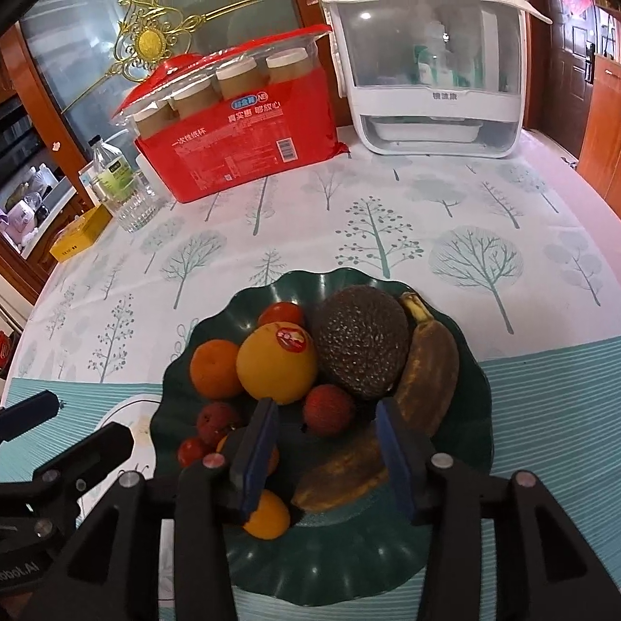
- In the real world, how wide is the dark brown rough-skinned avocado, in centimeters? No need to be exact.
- approximately 6cm
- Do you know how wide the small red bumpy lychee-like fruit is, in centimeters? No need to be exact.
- approximately 3cm
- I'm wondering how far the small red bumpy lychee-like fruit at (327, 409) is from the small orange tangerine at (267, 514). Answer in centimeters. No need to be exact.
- approximately 7cm
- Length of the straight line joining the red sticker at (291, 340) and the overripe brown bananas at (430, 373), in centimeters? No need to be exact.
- approximately 8cm
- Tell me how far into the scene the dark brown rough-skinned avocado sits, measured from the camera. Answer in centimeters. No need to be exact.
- approximately 16cm
